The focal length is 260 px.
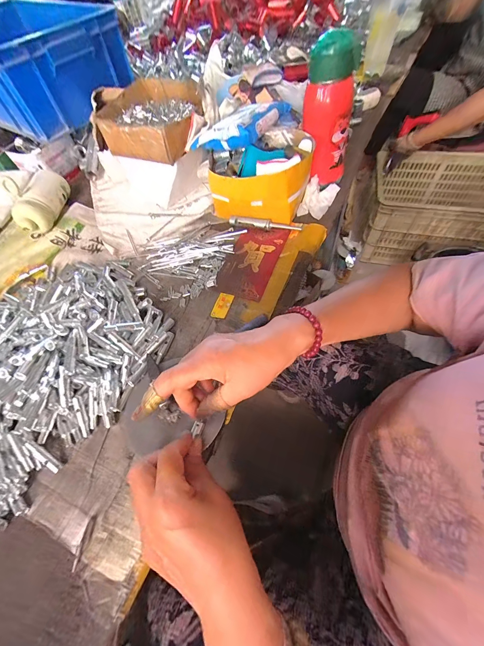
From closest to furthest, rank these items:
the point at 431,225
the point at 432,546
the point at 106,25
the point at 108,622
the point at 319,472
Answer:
the point at 432,546 → the point at 108,622 → the point at 106,25 → the point at 319,472 → the point at 431,225

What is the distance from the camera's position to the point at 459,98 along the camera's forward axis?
102.0 centimetres

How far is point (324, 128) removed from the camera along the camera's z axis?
1.409ft

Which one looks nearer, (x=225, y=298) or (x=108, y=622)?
(x=108, y=622)

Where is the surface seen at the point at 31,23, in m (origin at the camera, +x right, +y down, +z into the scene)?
(-0.571, -0.812, 0.700)

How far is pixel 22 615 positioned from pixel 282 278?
18.61 inches

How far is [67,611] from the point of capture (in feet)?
0.799

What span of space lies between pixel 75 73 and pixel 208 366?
29.40 inches

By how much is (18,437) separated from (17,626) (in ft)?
0.565

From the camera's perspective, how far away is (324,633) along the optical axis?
30.8cm

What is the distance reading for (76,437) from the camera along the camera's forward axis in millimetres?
323

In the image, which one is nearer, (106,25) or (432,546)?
(432,546)

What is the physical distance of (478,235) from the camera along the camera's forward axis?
92.9 centimetres

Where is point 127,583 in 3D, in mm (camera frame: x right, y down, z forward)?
(-110, 249, 247)

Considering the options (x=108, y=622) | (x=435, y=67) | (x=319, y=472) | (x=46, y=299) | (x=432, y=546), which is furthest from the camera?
(x=435, y=67)

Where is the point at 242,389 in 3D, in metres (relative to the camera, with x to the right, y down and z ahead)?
(0.000, 0.067, 0.261)

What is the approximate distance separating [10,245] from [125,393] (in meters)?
0.463

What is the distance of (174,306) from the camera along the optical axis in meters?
0.414

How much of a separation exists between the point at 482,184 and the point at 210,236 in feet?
4.306

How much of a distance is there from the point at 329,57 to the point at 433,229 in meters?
0.808

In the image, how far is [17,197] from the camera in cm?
51.7

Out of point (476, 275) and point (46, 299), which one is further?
point (46, 299)

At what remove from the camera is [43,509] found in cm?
28.9
